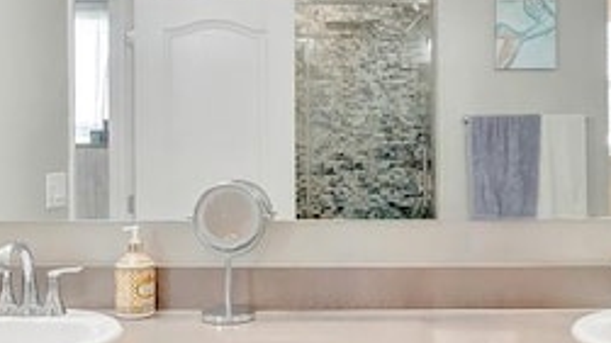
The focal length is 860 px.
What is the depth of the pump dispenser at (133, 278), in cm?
185.3
